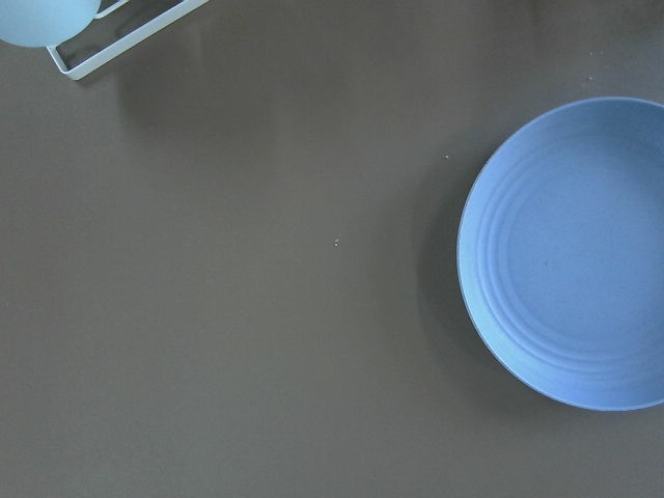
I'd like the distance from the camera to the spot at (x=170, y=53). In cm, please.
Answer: About 38.0 cm.
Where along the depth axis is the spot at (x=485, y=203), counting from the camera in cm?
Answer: 36.6 cm.
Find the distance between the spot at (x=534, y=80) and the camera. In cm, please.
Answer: 37.7 cm.
